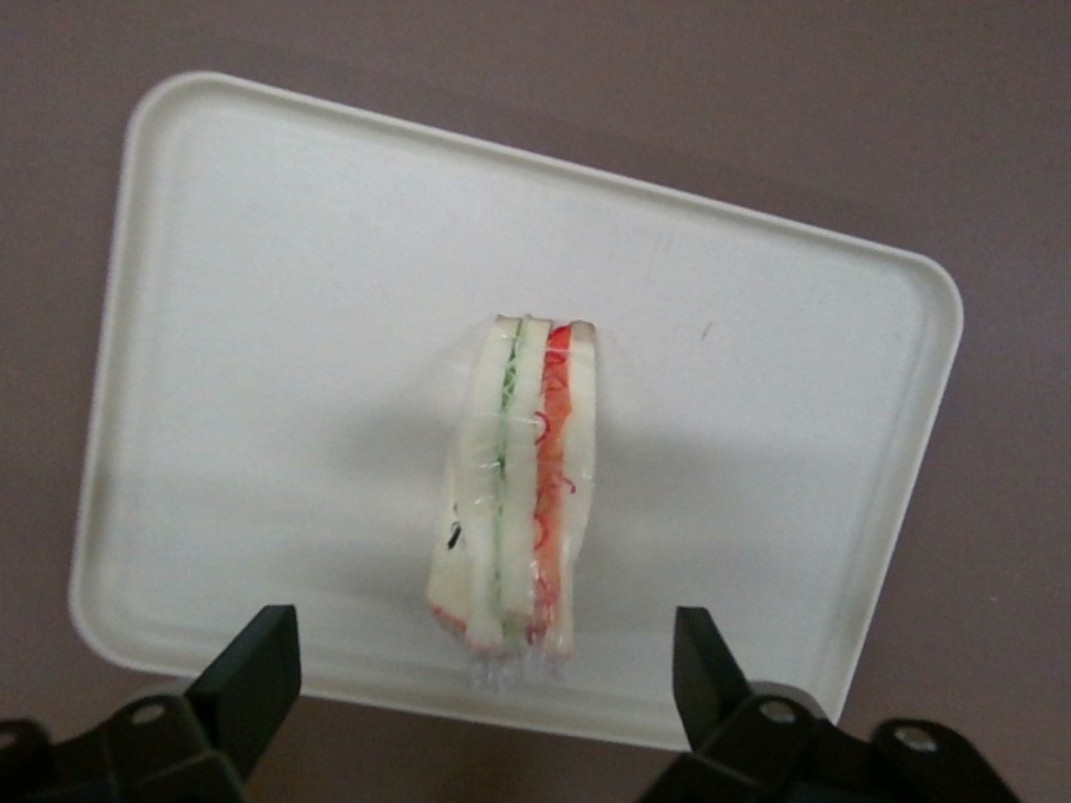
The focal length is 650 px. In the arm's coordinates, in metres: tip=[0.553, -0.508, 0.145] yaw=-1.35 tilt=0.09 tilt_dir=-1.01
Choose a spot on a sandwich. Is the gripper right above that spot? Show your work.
Sandwich: at (521, 484)
Going straight down, the gripper lands at: (488, 531)
Offset right in the picture ≈ 0.013 m
Offset up in the picture ≈ 0.015 m
Picture right, in the arm's axes = (cos(yaw), sin(yaw)) = (cos(-1.35), sin(-1.35)) = (0.219, -0.976)
Picture up, in the arm's axes = (-sin(yaw), cos(yaw)) = (0.976, 0.219)
Move = offset right × picture right + offset up × picture up = 0.013 × (0.219, -0.976) + 0.015 × (0.976, 0.219) = (0.017, -0.009) m
Target = tip + move = (0.553, -0.508) + (0.017, -0.009) = (0.570, -0.517) m
Distance to move = √(0.017² + (-0.009)²) = 0.019 m
Lined up (within 0.02 m)? 0.019 < 0.02, so yes
